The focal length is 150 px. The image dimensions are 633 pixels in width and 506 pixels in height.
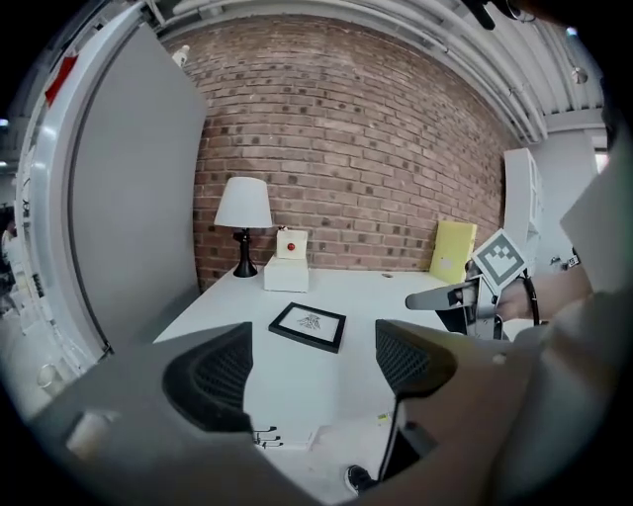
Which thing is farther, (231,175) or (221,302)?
(231,175)

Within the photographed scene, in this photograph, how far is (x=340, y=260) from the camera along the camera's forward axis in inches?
28.56

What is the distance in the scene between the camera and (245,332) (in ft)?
0.247

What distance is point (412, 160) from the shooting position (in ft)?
2.121

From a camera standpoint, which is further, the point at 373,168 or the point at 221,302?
the point at 373,168

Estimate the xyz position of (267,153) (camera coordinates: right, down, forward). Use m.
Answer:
(-0.213, -0.433, 0.574)

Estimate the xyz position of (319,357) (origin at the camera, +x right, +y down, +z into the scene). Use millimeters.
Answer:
(7, 196, 243)

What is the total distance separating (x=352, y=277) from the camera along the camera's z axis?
651 millimetres

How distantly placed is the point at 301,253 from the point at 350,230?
0.273 m

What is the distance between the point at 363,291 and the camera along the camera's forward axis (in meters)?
0.523

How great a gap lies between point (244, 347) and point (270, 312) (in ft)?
1.020

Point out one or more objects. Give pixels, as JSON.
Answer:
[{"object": "grey partition", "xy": [135, 216]}]

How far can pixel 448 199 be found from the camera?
718 mm

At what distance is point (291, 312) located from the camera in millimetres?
351

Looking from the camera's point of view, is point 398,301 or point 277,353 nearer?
point 277,353

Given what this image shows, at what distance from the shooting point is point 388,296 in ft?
1.596

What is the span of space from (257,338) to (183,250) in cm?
51.1

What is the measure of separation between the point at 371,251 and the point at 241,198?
623 mm
